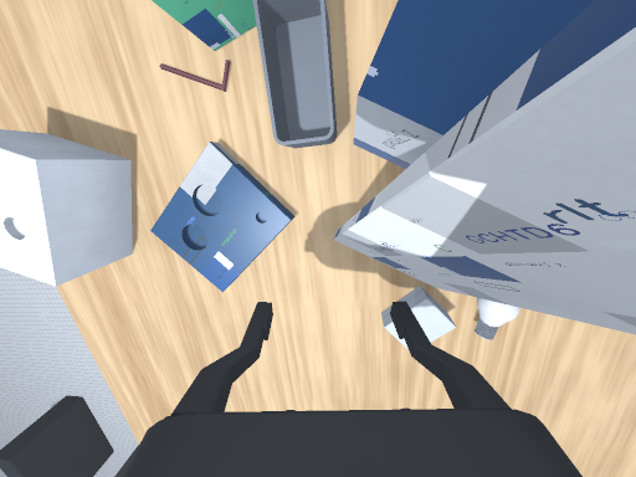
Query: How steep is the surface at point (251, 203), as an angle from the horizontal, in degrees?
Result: 0
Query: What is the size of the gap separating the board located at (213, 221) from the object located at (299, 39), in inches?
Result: 1.3
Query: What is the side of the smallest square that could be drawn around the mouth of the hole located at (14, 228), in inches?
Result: 0.6
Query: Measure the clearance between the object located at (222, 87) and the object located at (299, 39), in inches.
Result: 1.1
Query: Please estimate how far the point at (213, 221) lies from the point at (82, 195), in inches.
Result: 3.1
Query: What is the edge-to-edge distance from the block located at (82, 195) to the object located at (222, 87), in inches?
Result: 2.7
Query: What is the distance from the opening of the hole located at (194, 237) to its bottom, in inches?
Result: 0.2
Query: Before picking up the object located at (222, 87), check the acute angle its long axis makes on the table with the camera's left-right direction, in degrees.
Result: 19
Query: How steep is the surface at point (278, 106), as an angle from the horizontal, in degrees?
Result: 89
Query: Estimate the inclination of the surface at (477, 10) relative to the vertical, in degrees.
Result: 90
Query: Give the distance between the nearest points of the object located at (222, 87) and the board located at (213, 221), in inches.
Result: 1.3
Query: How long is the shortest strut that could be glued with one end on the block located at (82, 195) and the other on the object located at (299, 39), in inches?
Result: 4.9
